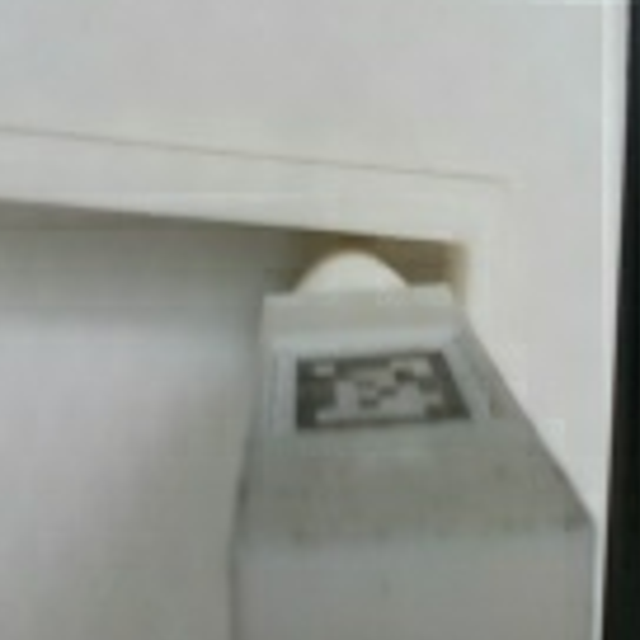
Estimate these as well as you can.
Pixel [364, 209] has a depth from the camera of 126 mm.
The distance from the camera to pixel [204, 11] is 123 mm.
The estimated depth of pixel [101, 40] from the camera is 123 mm.
